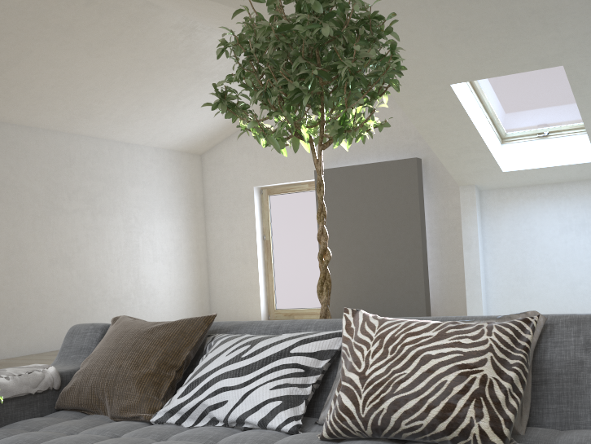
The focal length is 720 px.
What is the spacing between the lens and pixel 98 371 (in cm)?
249

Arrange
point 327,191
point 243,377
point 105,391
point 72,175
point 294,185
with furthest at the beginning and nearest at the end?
point 294,185 > point 327,191 > point 72,175 > point 105,391 > point 243,377

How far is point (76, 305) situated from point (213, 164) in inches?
134

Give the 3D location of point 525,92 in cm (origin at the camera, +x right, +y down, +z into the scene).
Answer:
(238, -134, 736)

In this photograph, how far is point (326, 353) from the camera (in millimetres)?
2187

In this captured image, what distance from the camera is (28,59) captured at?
7972 millimetres

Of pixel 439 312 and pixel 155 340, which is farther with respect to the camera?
pixel 439 312

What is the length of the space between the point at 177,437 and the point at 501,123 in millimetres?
6698

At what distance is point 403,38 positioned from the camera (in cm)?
626

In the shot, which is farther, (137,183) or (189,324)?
(137,183)

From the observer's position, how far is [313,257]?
36.6ft

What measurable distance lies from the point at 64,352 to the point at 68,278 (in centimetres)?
695

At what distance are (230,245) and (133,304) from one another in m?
1.96

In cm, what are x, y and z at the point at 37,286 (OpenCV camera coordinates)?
(-313, 79, 914)

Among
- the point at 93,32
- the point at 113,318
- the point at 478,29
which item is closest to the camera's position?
the point at 113,318

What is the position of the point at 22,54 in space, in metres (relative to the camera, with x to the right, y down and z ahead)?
(-2.80, -1.72, 7.86)

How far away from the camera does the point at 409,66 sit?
661cm

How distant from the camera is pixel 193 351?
2467 mm

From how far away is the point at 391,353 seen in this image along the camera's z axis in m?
1.81

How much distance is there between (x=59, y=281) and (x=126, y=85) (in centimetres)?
259

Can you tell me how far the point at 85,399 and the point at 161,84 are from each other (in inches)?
292

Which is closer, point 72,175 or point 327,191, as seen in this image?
point 72,175

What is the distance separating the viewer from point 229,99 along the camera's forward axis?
2.85 m
